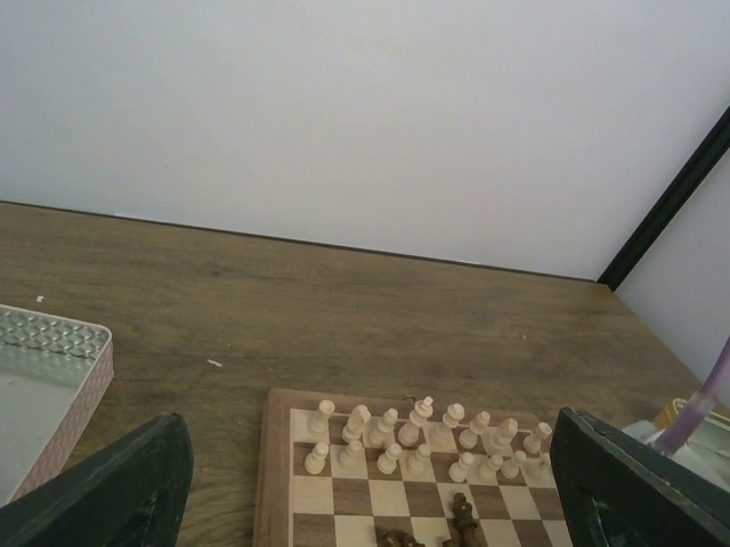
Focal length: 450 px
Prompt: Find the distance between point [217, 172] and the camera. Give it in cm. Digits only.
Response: 60.4

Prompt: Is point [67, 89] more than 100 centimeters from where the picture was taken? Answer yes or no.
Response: no

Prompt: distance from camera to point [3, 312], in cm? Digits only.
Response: 35.9

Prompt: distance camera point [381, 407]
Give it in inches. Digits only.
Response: 16.8

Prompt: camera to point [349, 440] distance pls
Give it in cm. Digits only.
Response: 38.3

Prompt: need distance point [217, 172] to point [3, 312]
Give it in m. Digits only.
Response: 0.312

